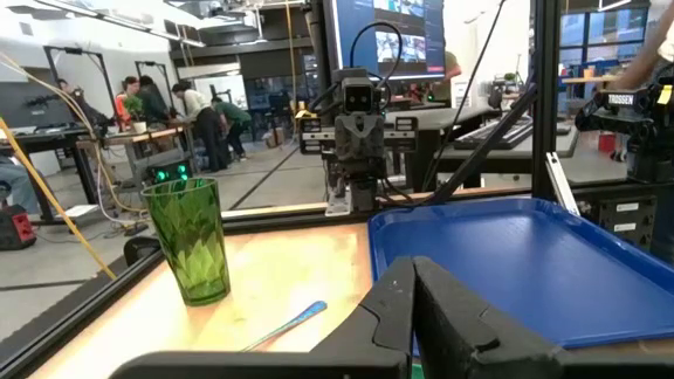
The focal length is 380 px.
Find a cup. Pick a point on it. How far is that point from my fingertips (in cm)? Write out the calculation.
Where the fingertips would meet: at (412, 280), depth: about 11.0 cm
Cup: at (183, 204), depth: about 46.3 cm
Ahead = object depth - fingertip depth = 46.3 - 11.0 = 35.3 cm
Right of the fingertips: about -24.9 cm
Down from the fingertips: about -3.1 cm
Total distance = sqrt(ahead^2 + right^2 + down^2) = sqrt(35.3^2 + (-24.9)^2 + (-3.1)^2) = 43.3 cm
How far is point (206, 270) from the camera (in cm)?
49.9
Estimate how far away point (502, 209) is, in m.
0.74
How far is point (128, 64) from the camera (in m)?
4.38
